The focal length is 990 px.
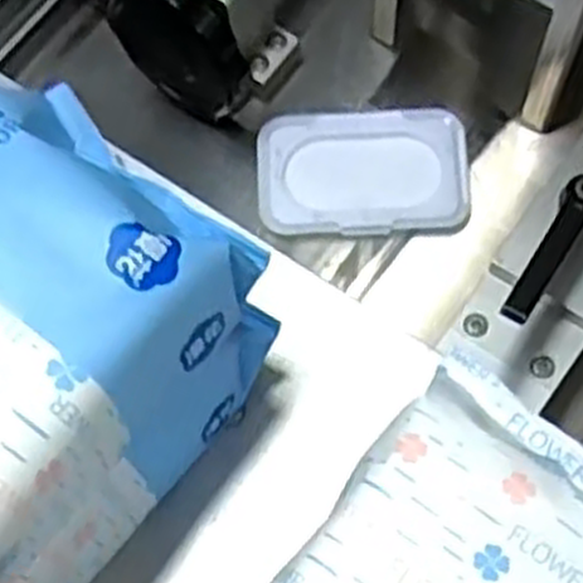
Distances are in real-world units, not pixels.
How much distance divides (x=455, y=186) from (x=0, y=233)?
24.9cm

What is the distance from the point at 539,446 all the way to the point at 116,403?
0.492 ft

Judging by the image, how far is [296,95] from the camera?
0.52 m

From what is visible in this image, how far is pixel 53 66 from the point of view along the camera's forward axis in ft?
1.67

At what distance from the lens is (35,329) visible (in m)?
0.27

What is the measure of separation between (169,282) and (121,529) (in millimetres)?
107

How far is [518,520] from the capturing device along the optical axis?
0.984 ft

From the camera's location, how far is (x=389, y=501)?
0.30 m

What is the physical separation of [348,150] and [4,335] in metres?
0.25

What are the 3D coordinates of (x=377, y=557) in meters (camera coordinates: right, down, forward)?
(0.027, 0.082, 0.297)

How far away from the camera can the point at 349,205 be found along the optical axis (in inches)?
18.49

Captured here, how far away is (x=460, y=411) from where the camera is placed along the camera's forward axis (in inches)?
12.68

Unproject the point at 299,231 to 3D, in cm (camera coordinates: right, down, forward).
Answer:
(0.4, -2.7, 46.6)

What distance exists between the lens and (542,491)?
304mm

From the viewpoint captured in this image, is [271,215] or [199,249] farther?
[271,215]

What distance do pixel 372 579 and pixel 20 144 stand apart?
0.551ft

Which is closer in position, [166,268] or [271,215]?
[166,268]

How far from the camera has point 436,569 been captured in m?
0.29

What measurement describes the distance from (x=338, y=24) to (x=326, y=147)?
78 millimetres

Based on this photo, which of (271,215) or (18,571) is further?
(271,215)

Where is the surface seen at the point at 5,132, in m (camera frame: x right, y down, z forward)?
(-0.085, -0.046, 0.301)
